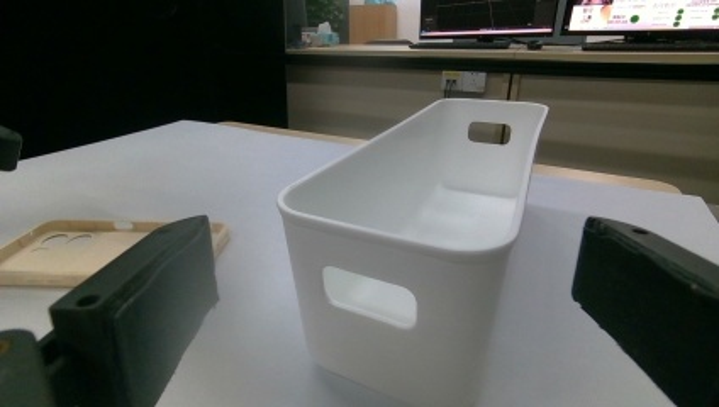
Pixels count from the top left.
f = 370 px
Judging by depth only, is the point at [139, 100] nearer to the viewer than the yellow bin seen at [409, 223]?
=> no yellow bin in view
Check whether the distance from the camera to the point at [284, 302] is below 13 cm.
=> no
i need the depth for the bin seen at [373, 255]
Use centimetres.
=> 13.6 cm
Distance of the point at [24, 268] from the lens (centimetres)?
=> 28.2 cm
